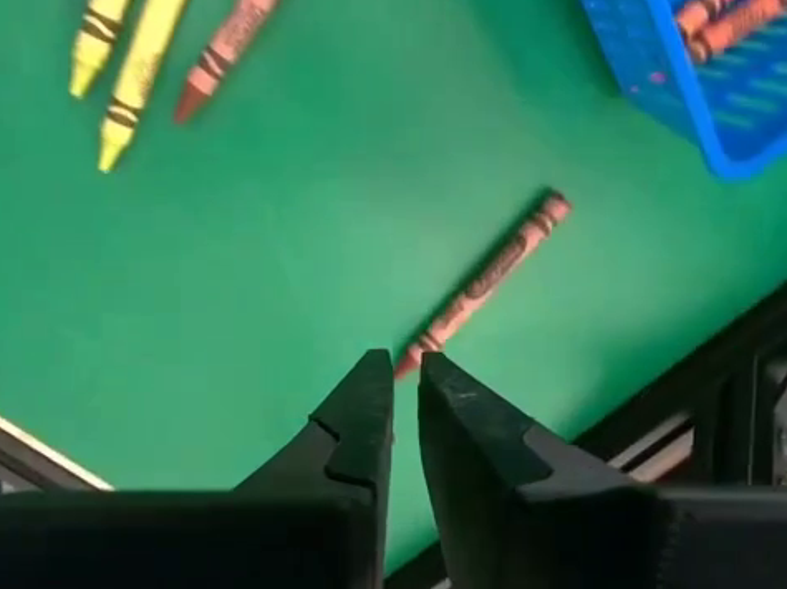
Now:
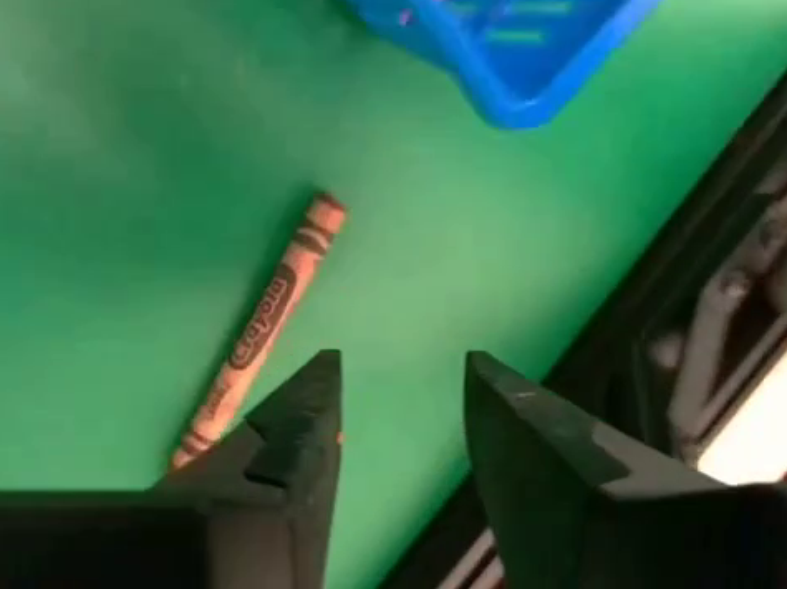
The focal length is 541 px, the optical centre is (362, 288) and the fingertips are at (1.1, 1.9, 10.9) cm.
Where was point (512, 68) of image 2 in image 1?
[731, 136]
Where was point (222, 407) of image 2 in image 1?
[454, 322]
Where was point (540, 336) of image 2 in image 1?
[675, 336]
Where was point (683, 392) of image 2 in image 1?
out of view
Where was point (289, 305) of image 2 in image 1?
[515, 264]
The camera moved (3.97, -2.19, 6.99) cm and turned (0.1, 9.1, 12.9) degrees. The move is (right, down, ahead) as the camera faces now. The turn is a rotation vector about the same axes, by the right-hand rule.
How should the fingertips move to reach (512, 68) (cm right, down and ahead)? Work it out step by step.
Match in image 1: (731, 136)
Lens distortion: small
With the camera's turn undone = (731, 136) rotated by (-0.1, -9.1, -12.9) degrees = (579, 87)
Shift in x = 579 - 512 = 67 px
Pixels from centre = 579 - 362 = 217 px
Depth = (focal length * move right - pixels from centre * move ahead) / shift = (541 * 3.97 - 217 * 6.99) / 67 = (2147.77 - 1516.83) / 67 = 630.94 / 67 = 9.4 cm
Right of the camera = (x - centre x) * depth / focal length = (512 - 362) * 9.4 / 541 = 2.6 cm
Down from the camera = (y - centre y) * depth / focal length = (68 - 288) * 9.4 / 541 = -3.8 cm
From the fingertips = (right, down, depth) - fingertips = (2.6, -3.8, 9.4) - (1.1, 1.9, 10.9) = (1.5, -5.7, -1.5) cm
If I closed now, would that point be between the fingertips? no
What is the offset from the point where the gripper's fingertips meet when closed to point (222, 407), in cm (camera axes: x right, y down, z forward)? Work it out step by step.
Match in image 1: (454, 322)
Lens distortion: small
With the camera's turn undone = (454, 322) rotated by (-0.1, -9.1, -12.9) degrees = (373, 311)
Shift in x = 373 - 222 = 151 px
Pixels from centre = 373 - 362 = 11 px
Depth = (focal length * move right - pixels from centre * move ahead) / shift = (541 * 3.97 - 11 * 6.99) / 151 = (2147.77 - 76.89) / 151 = 2070.88 / 151 = 13.7 cm
Right of the camera = (x - centre x) * depth / focal length = (222 - 362) * 13.7 / 541 = -3.5 cm
Down from the camera = (y - centre y) * depth / focal length = (407 - 288) * 13.7 / 541 = 3.0 cm
From the fingertips = (right, down, depth) - fingertips = (-3.5, 3.0, 13.7) - (1.1, 1.9, 10.9) = (-4.6, 1.1, 2.8) cm
If I closed now, would that point be between the fingertips? no
